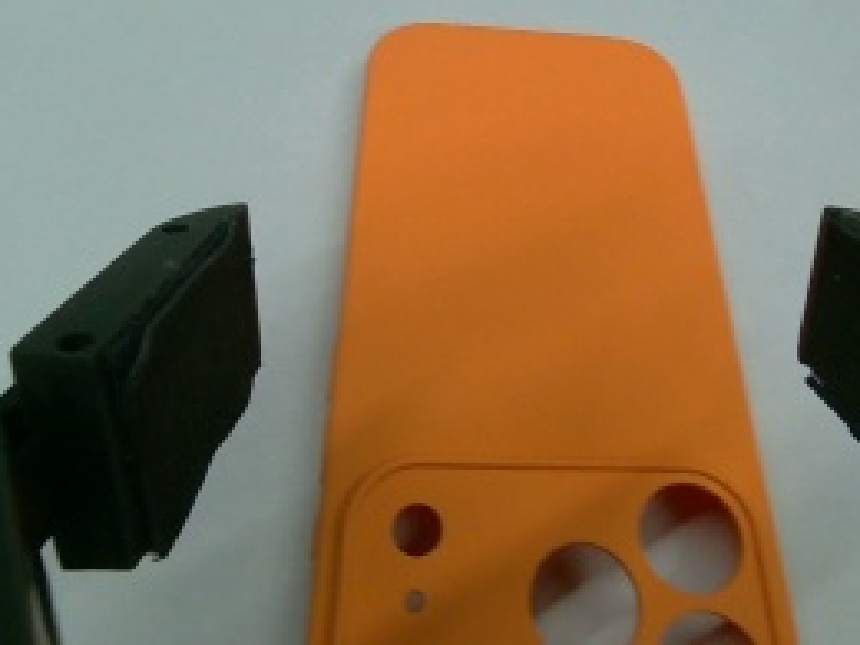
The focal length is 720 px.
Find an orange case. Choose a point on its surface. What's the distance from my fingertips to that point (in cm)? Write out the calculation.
Where the fingertips would meet: pixel (547, 296), depth ≈ 11.4 cm
Orange case: pixel (537, 348), depth ≈ 13.2 cm
Ahead = object depth - fingertip depth = 13.2 - 11.4 = 1.8 cm
Right of the fingertips ≈ 0.0 cm
Down from the fingertips ≈ 1.1 cm
Straight-line distance = sqrt(ahead^2 + right^2 + down^2) = sqrt(1.8^2 + 0.0^2 + 1.1^2) = 2.1 cm
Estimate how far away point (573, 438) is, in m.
0.124
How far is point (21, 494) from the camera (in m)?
0.061
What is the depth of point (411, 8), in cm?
19.3
